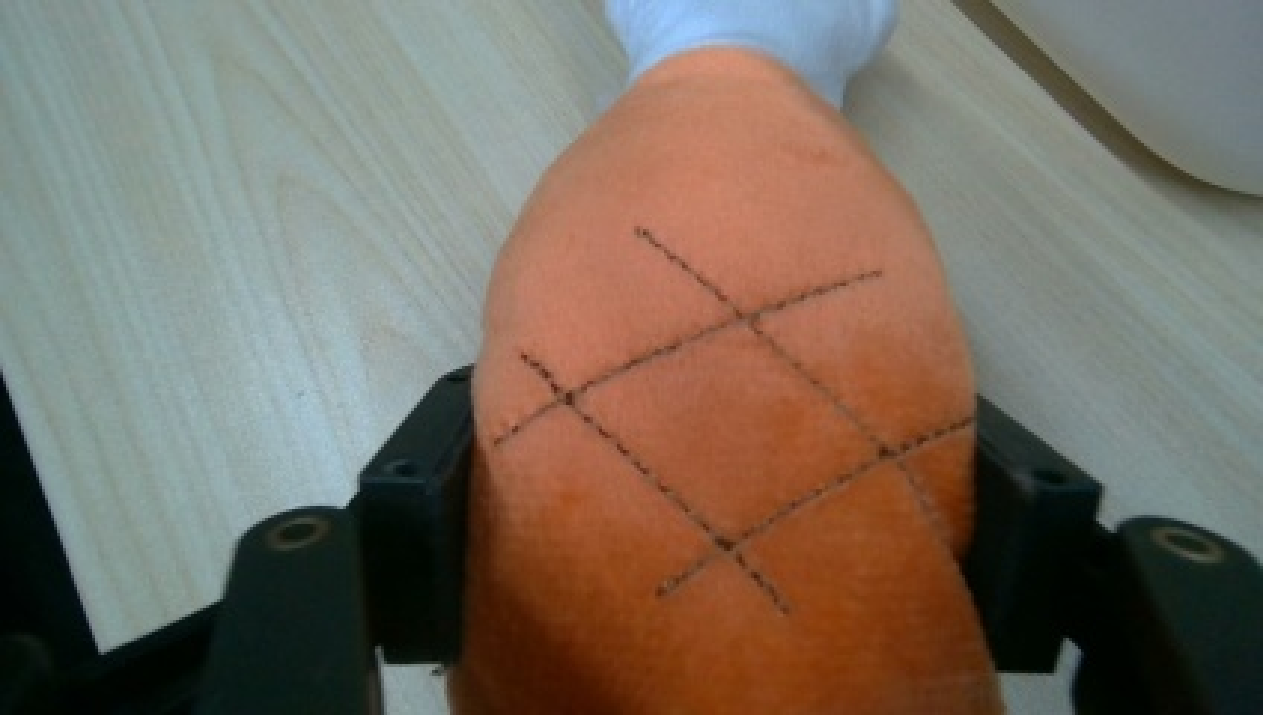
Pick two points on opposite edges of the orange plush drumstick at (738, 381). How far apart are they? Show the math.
Real span ≈ 5.9 cm
Edges: (475, 381), (972, 381)
Apparent span = 972 - 475 = 497 px
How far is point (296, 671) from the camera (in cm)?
5.0
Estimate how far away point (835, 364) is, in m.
0.07
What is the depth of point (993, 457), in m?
0.07
